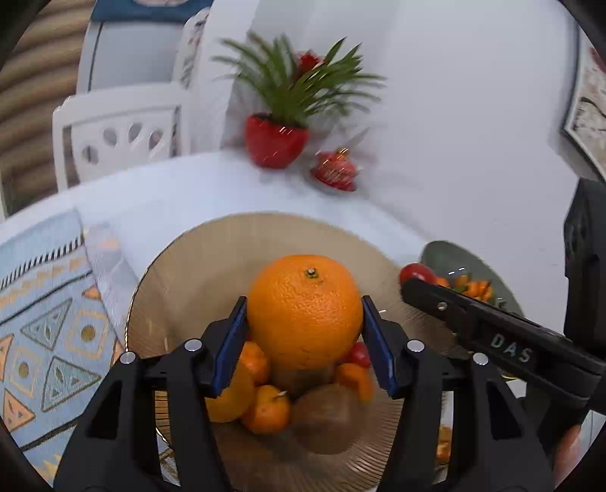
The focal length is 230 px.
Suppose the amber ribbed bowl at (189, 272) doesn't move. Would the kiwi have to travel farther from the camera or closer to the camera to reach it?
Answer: Farther
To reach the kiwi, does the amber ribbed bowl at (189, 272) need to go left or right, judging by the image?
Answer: Right
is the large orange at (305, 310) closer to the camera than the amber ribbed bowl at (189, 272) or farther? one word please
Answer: Closer
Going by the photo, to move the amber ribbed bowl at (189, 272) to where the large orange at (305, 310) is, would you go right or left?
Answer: Right
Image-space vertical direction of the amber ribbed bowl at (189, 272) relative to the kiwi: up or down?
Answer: Up
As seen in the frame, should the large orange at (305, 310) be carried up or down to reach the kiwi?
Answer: Down
